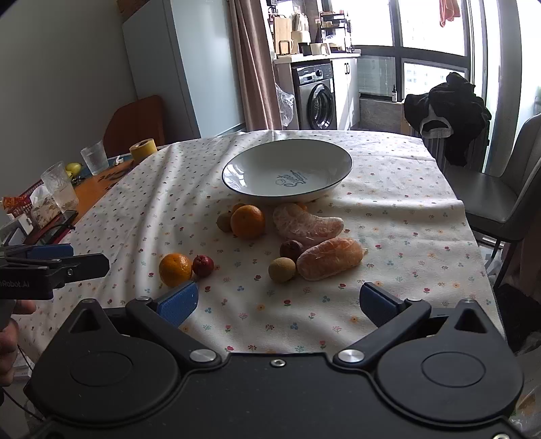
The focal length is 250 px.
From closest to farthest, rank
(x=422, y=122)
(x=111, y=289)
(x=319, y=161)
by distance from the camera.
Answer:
(x=111, y=289) < (x=319, y=161) < (x=422, y=122)

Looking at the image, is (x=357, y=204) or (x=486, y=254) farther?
(x=486, y=254)

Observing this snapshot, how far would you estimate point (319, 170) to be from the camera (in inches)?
16.59

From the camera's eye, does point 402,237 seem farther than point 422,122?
No

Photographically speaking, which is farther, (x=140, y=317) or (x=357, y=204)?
(x=357, y=204)

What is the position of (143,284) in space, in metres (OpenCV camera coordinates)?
(-0.165, 0.076, 0.273)

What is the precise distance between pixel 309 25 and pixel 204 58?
2047 mm

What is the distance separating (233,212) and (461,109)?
1.147 m

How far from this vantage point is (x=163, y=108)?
3.781 ft

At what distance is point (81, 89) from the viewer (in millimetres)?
931

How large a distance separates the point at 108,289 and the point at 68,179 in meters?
0.424

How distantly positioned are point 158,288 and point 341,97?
2.430 metres

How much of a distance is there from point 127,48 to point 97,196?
3.803 ft

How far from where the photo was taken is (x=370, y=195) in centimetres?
35.7

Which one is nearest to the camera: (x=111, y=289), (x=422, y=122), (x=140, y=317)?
(x=140, y=317)

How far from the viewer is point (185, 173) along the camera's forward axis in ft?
1.684

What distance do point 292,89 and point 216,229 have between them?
1.577 metres

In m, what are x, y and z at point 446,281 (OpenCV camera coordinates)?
(0.180, 0.062, 0.219)

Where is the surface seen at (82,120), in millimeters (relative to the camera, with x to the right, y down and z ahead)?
(-1096, -575, 1015)

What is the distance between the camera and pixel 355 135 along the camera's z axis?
56.7cm

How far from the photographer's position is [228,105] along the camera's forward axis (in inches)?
48.55

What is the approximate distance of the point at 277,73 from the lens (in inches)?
60.51

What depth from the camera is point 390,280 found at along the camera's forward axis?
0.237m
